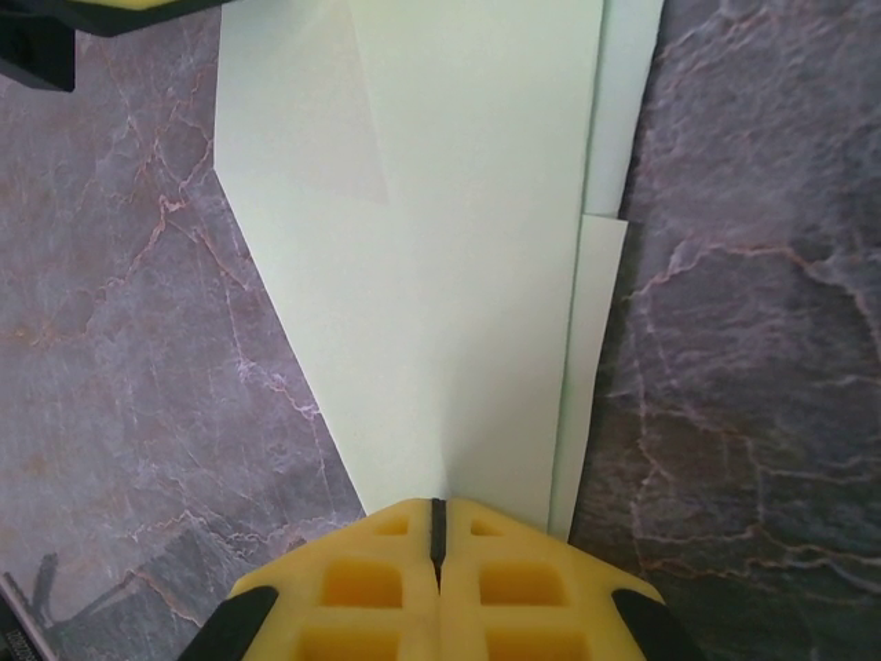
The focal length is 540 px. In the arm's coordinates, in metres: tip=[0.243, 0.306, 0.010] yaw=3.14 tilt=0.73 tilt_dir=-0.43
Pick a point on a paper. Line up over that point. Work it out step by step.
Paper: at (402, 138)
Going straight down, the gripper lands at: (453, 524)
Offset right in the picture ≈ -0.010 m
Offset up in the picture ≈ 0.066 m
Picture right, in the arm's axes = (cos(yaw), sin(yaw)) = (cos(3.14), sin(3.14)) = (-1.000, 0.002)
Picture up, in the arm's axes = (-sin(yaw), cos(yaw)) = (-0.002, -1.000)
Move = offset right · picture right + offset up · picture up = -0.010 · (-1.000, 0.002) + 0.066 · (-0.002, -1.000) = (0.010, -0.066) m
Target = tip + move = (0.243, 0.306) + (0.010, -0.066) = (0.253, 0.240) m
Distance to move = √(0.010² + (-0.066)²) = 0.067 m
Lined up before moving (within 0.02 m)? 0.067 ≥ 0.02, so no
